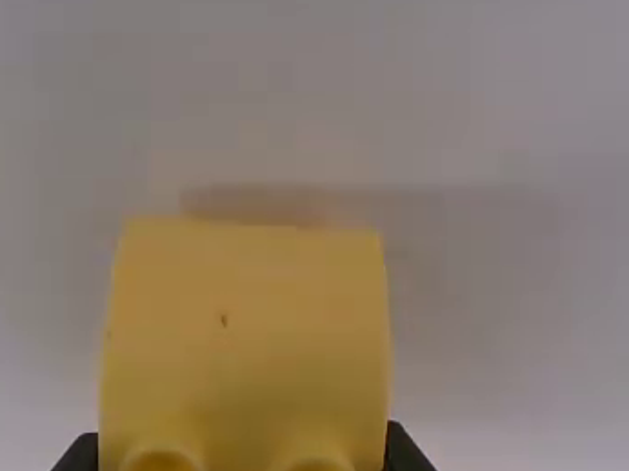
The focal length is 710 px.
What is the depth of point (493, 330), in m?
0.112
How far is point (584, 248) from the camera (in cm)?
10.4
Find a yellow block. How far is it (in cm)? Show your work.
Pixel: (246, 319)
Endpoints: (100, 424), (383, 442)
Apparent size = sqrt((383 - 100)^2 + (442 - 424)^2) = 284 px
Physical size: about 3.1 cm
Depth = focal length * physical size / apparent size = 710 * 3.1 / 284 = 7.8 cm
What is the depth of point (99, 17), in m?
0.086
